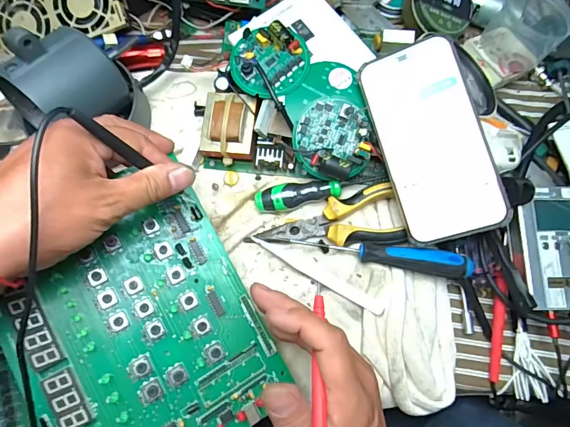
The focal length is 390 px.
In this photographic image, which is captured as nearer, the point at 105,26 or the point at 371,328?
the point at 371,328

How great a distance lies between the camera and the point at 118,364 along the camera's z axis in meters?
0.279

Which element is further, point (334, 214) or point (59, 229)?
point (334, 214)

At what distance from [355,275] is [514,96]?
0.845 feet

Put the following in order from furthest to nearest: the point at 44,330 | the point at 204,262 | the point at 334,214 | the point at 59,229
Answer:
1. the point at 334,214
2. the point at 204,262
3. the point at 44,330
4. the point at 59,229

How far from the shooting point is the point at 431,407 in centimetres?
32.2

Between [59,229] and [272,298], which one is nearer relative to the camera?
[59,229]

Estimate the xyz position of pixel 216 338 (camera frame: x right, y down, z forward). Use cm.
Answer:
(-5.2, 9.5, 30.3)

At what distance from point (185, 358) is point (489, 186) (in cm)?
26.5

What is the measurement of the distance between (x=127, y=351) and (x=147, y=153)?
0.141m

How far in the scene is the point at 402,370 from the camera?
0.318m

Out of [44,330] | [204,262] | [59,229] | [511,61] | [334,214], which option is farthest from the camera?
[511,61]

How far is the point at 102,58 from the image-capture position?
0.333 metres

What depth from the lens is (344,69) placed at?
35.1cm

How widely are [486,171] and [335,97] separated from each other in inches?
5.39

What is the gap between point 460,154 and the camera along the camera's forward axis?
0.314m

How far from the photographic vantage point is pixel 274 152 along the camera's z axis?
1.196 ft

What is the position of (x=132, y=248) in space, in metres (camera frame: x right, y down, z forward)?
(-0.116, 0.026, 0.301)

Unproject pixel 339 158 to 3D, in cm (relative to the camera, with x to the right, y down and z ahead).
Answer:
(4.6, -4.6, 33.3)

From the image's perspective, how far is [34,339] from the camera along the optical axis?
261 millimetres

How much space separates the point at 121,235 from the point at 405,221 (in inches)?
8.96

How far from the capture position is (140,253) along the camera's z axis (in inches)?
11.86

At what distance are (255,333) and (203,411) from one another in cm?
6.5
